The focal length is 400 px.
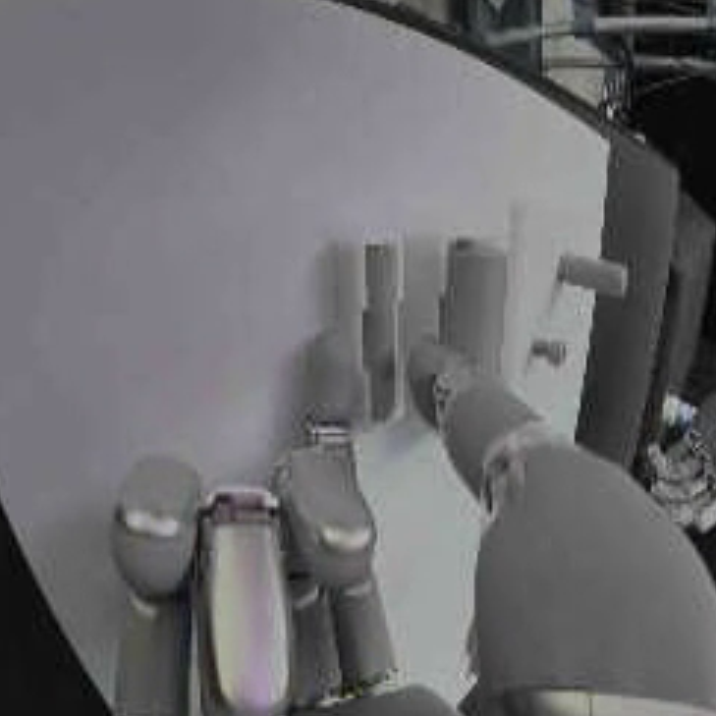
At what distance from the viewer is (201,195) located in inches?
4.12

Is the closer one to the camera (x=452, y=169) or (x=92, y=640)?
(x=92, y=640)

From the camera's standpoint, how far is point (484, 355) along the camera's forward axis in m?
0.151

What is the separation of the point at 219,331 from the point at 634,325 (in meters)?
0.515

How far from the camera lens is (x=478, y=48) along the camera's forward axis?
164 millimetres

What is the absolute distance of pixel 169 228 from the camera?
0.100 m

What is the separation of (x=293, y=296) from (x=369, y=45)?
3.04 inches

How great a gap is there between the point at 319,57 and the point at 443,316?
3.42 inches

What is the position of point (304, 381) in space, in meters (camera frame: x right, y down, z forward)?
(-0.018, 0.006, 0.136)

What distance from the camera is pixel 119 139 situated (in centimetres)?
8.8

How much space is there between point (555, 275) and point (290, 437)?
0.196 m

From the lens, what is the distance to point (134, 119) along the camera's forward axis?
0.089m

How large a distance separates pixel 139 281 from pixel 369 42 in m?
0.099

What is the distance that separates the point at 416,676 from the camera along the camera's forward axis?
22.2 centimetres

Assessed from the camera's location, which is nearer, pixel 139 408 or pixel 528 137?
pixel 139 408

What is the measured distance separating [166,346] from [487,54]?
0.173 m

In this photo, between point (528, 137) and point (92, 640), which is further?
point (528, 137)

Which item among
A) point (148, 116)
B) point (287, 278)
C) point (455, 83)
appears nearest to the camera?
point (148, 116)

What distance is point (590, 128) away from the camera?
257 mm

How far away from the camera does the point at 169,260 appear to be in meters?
0.102

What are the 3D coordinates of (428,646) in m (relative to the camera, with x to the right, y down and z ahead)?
(0.045, 0.150, 0.225)

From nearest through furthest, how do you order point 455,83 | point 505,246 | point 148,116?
point 148,116
point 455,83
point 505,246

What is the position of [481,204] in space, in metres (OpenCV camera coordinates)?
(0.057, -0.060, 0.181)
